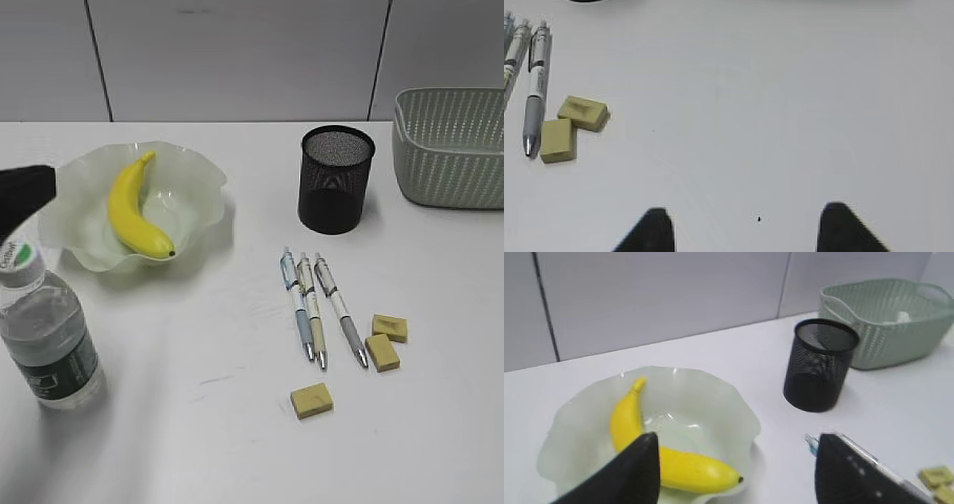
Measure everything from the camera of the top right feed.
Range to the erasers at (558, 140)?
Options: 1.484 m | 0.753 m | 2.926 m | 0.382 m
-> 0.382 m
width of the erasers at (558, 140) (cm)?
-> 2.2 cm
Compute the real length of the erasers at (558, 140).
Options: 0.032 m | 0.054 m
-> 0.032 m
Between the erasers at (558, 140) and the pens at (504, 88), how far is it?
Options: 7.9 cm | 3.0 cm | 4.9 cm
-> 7.9 cm
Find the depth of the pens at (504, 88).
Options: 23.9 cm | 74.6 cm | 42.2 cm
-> 42.2 cm
